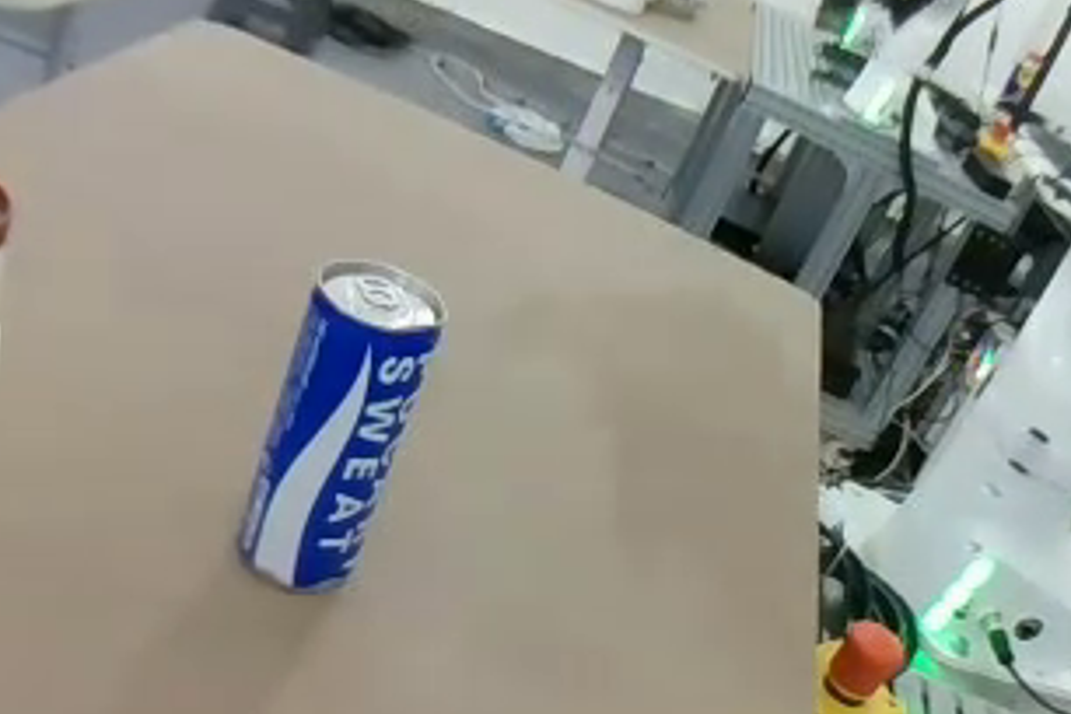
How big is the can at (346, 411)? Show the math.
Physical size ≈ 14.0 cm
Endpoints: (292, 588), (391, 267)
Size in pixels = √((391 − 292)² + (588 − 267)²) = 336 px
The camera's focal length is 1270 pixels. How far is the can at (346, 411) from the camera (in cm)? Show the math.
Distance = focal length × physical size / size in pixels = 1270 × 14.0 / 336 = 52.9 cm
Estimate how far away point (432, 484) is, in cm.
62.2
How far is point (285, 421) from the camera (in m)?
0.488
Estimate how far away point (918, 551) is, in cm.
94.9
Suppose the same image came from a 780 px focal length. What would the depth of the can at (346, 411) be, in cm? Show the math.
Distance = focal length × physical size / size in pixels = 780 × 14.0 / 336 = 32.5 cm
